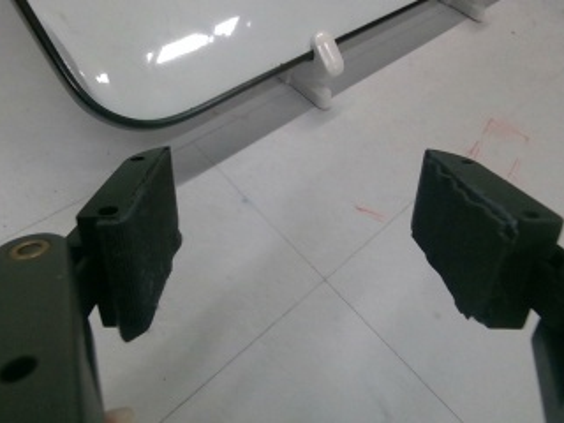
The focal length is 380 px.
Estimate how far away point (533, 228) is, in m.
0.074
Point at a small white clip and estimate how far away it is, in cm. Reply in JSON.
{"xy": [307, 78], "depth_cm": 20.6}
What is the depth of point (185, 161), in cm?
18.3
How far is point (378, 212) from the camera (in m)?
0.180
